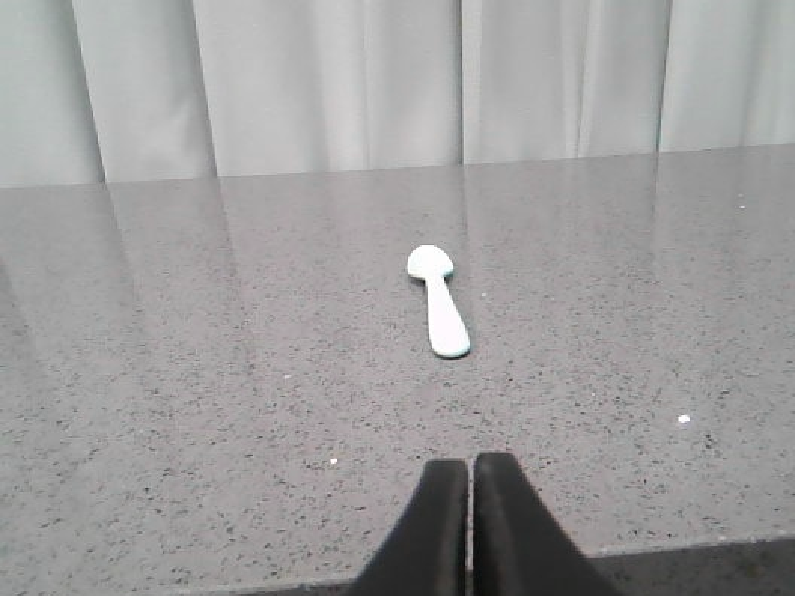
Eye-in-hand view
To grasp the spoon, the jaws have to slide left.
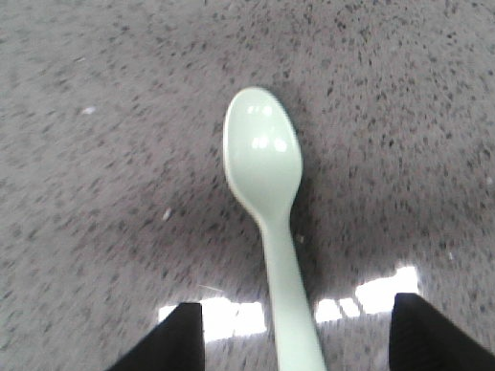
To grasp the spoon, the jaws have to slide left.
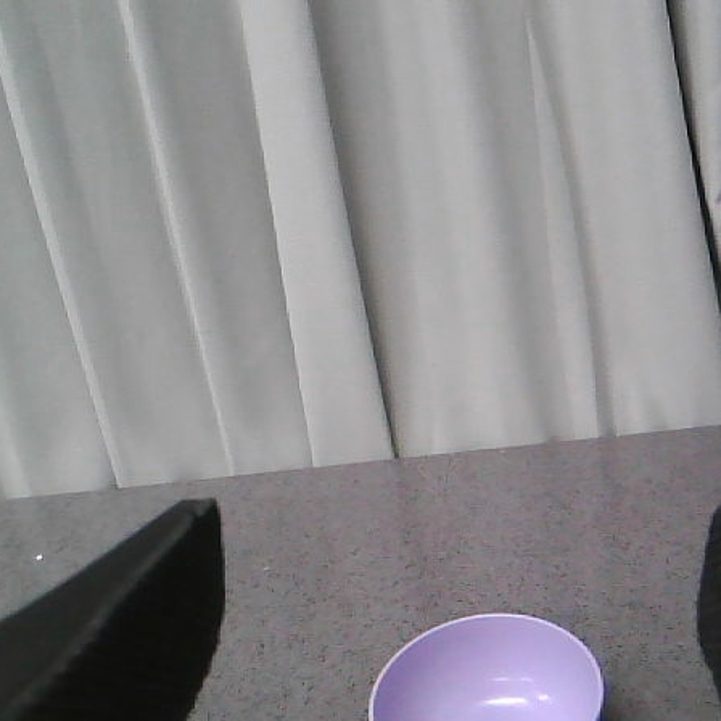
To grasp the bowl, the jaws have to slide right.
